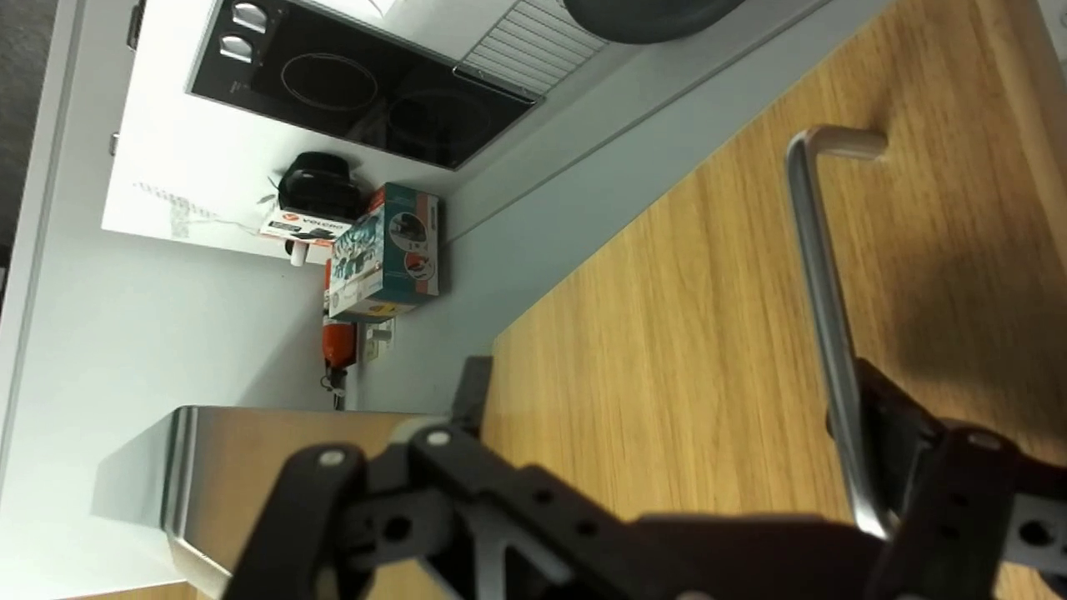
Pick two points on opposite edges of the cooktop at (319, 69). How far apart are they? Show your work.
True size: about 49.6 cm
Opposite edges: (206, 36), (509, 126)
Apparent size = sqrt((509 - 206)^2 + (126 - 36)^2) = 316 px
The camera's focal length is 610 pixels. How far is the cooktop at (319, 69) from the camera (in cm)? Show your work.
Depth = focal length * true size / apparent size = 610 * 49.6 / 316 = 95.7 cm
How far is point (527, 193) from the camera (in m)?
1.169
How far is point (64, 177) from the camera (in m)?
1.510
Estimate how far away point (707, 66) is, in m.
0.866
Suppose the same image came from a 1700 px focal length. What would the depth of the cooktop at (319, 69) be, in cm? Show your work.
Depth = focal length * true size / apparent size = 1700 * 49.6 / 316 = 266.8 cm
